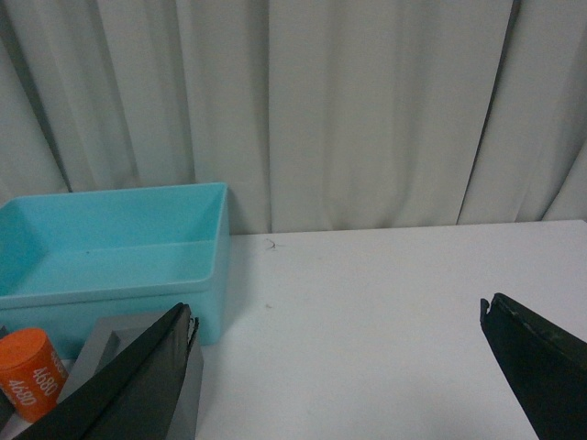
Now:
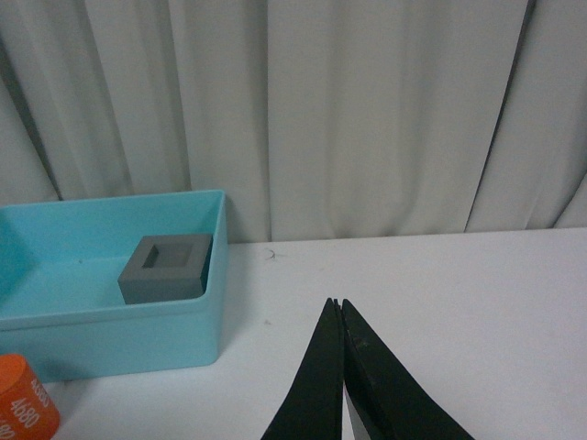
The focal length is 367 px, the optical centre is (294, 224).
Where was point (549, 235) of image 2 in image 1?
[538, 227]
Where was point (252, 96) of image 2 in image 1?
[254, 93]
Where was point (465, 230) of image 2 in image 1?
[457, 222]
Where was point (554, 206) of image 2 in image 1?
[542, 200]
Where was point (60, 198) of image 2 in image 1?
[70, 190]
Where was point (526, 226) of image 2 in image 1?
[516, 219]
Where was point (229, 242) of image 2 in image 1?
[231, 233]
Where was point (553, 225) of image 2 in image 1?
[541, 218]
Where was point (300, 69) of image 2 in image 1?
[299, 67]
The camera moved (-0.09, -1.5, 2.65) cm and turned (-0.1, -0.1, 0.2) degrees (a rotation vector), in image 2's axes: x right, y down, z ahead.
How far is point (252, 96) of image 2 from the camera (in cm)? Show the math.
Match in image 1: (254, 93)
Lens distortion: small
With the camera's turn undone = (254, 93) rotated by (0.1, 0.1, -0.2) degrees = (254, 92)
Shift in y = 92 − 96 = -4 px, too small to triangulate
Depth ≈ 47.1 cm
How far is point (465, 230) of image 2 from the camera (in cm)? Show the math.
Match in image 1: (457, 222)
Lens distortion: small
With the camera's turn undone = (457, 222) rotated by (0.1, 0.1, -0.2) degrees = (458, 221)
Shift in y = 221 − 230 = -9 px, too small to triangulate
Depth ≈ 60.9 cm
